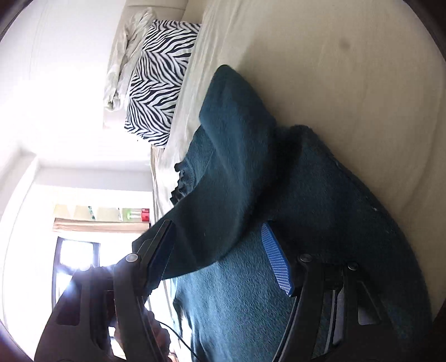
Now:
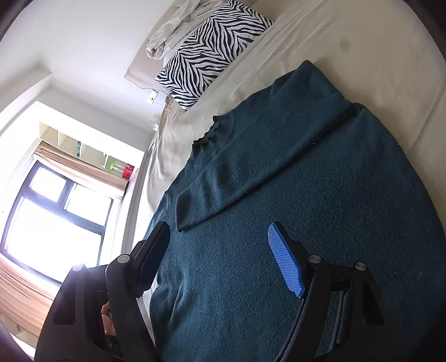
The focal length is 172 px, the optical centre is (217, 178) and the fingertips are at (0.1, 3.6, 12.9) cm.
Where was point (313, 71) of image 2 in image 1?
[228, 80]
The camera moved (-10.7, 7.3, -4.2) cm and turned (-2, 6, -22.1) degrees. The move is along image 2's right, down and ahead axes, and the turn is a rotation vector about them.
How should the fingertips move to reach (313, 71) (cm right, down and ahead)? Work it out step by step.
Same point in image 1: (228, 80)
Lens distortion: too large to triangulate
Estimated depth ≈ 20.3 cm
Right of the camera ≈ 15.2 cm
Down from the camera ≈ -16.9 cm
From the fingertips = (right, down, depth) - fingertips = (15.2, -16.9, 20.3) - (0.1, 3.6, 12.9) = (15.1, -20.5, 7.4) cm
Would the fingertips close on that exact spot? no
